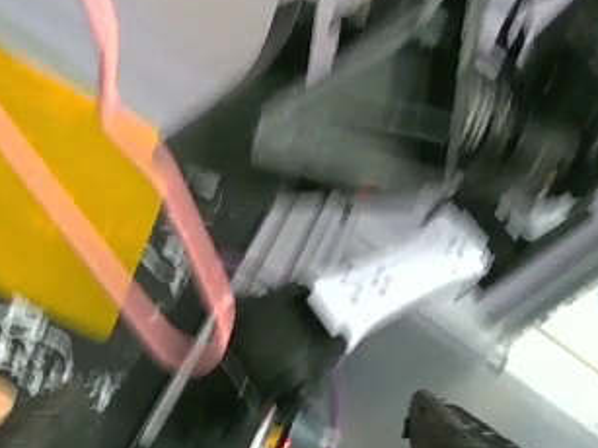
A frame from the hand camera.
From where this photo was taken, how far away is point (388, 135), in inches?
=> ~11.5 in
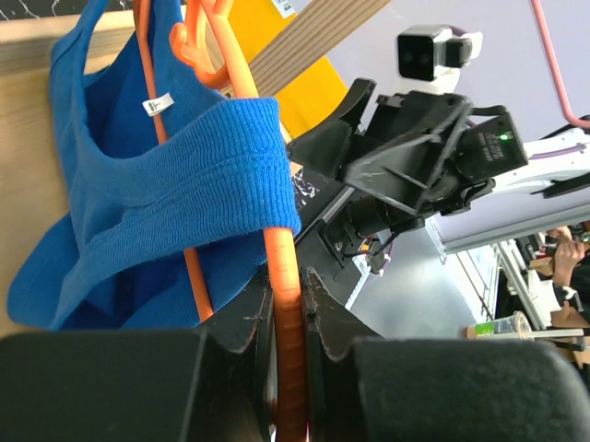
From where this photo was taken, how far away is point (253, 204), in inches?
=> ~4.6 in
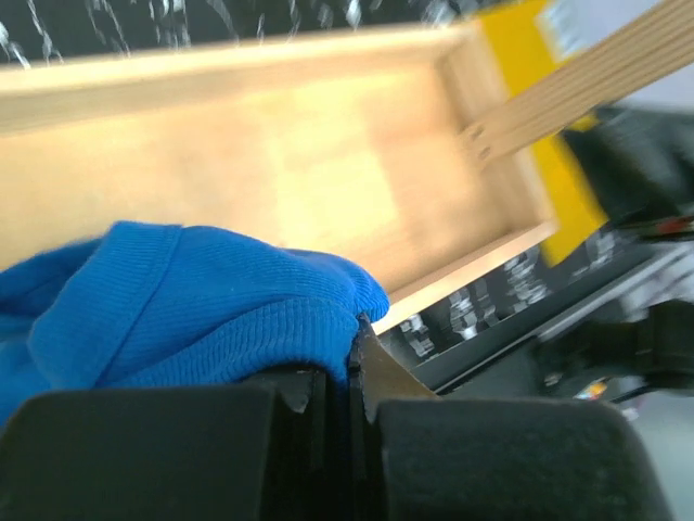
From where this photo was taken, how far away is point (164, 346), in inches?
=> ~4.8 in
